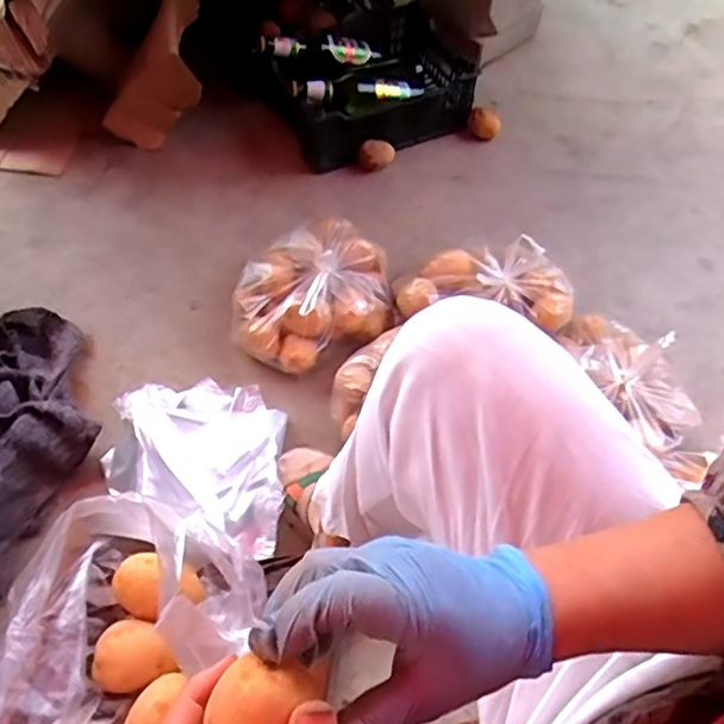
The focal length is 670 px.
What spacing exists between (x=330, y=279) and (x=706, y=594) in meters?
0.700

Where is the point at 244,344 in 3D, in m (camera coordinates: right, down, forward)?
(-0.169, -0.025, 0.965)

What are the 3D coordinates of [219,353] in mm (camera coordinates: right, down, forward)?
(-213, -13, 999)

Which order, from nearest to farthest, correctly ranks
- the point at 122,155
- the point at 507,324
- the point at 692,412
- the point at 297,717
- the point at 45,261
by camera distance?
the point at 297,717, the point at 507,324, the point at 692,412, the point at 45,261, the point at 122,155

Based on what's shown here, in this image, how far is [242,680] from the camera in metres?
0.257

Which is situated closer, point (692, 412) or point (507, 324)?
point (507, 324)

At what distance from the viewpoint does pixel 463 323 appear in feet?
1.556

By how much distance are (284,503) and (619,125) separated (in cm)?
87.3

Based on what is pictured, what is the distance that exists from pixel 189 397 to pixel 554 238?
0.622 metres

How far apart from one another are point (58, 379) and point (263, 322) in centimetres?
29.8

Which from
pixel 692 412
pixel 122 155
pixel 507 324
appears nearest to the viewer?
pixel 507 324

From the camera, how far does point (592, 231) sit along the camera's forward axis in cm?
109.2

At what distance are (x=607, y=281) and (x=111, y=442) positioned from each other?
2.565 feet

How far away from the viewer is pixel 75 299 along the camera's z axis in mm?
1024

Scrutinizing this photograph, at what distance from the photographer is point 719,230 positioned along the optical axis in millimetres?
1085

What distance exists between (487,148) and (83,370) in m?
0.751

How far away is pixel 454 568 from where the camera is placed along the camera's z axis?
0.303 meters

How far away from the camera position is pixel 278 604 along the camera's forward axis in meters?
0.274

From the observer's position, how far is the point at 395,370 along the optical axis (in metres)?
0.489

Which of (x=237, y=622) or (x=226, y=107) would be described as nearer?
(x=237, y=622)

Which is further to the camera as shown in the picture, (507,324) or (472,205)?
(472,205)

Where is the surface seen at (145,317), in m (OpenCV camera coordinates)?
(-0.329, -0.068, 1.018)

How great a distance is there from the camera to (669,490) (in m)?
0.454
